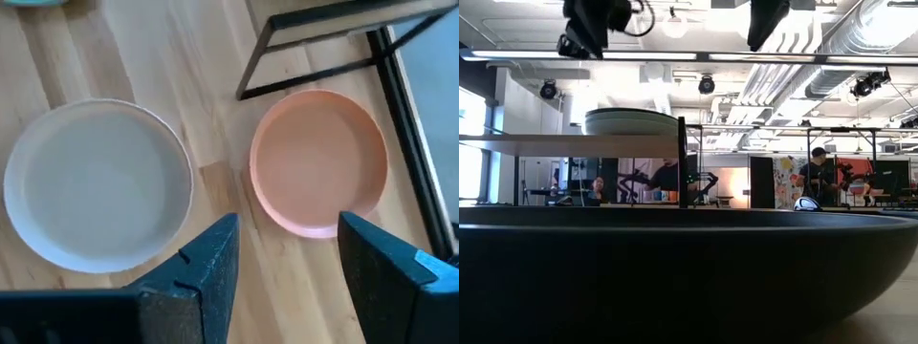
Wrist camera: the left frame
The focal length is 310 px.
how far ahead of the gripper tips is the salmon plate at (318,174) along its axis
That'd be 28.7 centimetres.

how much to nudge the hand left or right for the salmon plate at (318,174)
Something like 6.4 centimetres to the right.

